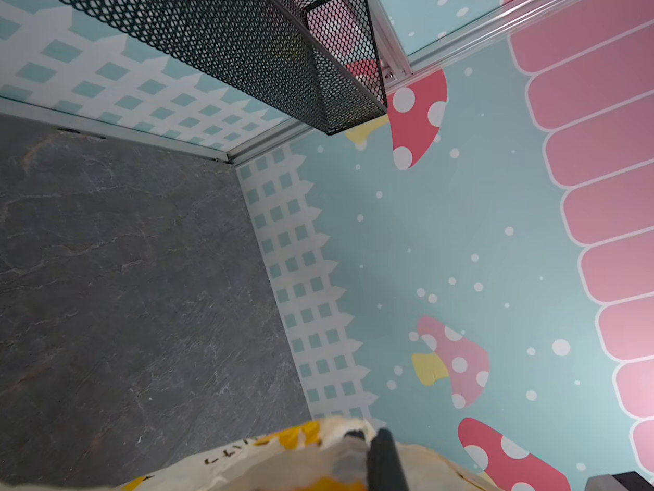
Checking: how far is the spot at pixel [148, 303] from the spot at pixel [350, 457]?
[1] 21.2 inches
[2] 36.0 inches

[1] 21.2 inches

What distance separates the spot at pixel [268, 223] from the spot at pixel [474, 219]?
[1] 31.6 inches
[2] 18.8 inches
[3] 6.7 inches
[4] 11.2 inches

[2] 18.8 inches

distance from the spot at pixel [543, 439] to the spot at pixel [272, 376]?
[1] 22.2 inches
[2] 34.1 inches

[1] 22.2 inches

20 inches — is the spot at pixel [272, 376] closer than that to the camera?
[1] No
[2] Yes

[1] No

By how much does the camera's distance to the spot at pixel [543, 439] exceed its distance to the spot at pixel [148, 303]?
[1] 4.2 inches
[2] 2.4 inches

[1] 4.2 inches

